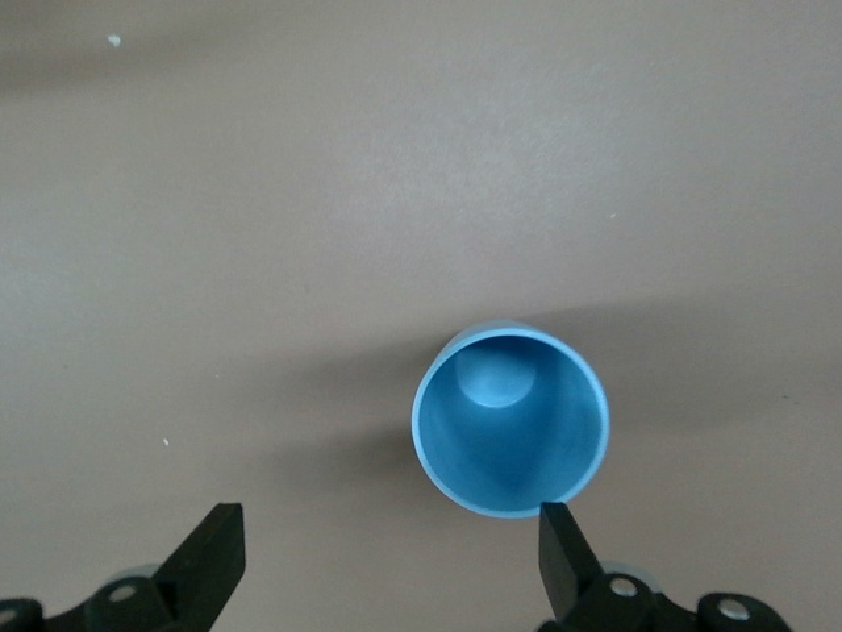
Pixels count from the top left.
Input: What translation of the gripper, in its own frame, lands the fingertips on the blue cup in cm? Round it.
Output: 6 cm to the right, 0 cm up, 12 cm forward.
